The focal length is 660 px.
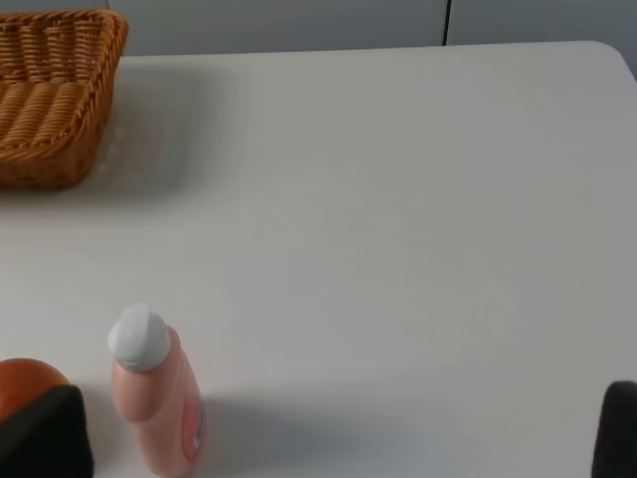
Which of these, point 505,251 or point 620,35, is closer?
point 505,251

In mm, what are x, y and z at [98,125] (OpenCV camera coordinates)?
(-175, -90, 528)

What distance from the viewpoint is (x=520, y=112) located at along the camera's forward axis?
1.893ft

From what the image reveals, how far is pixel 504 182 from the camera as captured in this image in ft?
1.715

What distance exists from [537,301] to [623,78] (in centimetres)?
28.0

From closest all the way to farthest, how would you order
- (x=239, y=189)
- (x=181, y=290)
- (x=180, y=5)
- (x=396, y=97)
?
(x=181, y=290), (x=239, y=189), (x=396, y=97), (x=180, y=5)

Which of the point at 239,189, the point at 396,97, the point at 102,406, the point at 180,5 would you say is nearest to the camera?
the point at 102,406

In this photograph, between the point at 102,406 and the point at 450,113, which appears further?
the point at 450,113

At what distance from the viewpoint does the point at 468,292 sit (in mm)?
454

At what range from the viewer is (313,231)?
0.494 metres

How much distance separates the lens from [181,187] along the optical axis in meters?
0.527

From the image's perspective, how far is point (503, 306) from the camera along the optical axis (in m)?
0.446

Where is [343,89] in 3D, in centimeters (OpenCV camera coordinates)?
(2.3, -13.8, 60.5)

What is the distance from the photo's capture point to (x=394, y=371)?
416 millimetres

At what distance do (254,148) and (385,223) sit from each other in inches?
5.40

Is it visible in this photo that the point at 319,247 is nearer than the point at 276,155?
Yes

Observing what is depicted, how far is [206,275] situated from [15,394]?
15.1cm

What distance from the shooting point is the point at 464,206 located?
19.94 inches

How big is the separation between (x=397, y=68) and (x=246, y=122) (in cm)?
15.7

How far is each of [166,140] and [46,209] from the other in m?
0.113

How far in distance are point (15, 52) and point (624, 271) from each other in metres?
0.539

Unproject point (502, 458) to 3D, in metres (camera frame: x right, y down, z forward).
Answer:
(0.105, 0.125, 0.378)

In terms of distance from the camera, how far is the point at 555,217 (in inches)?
19.57
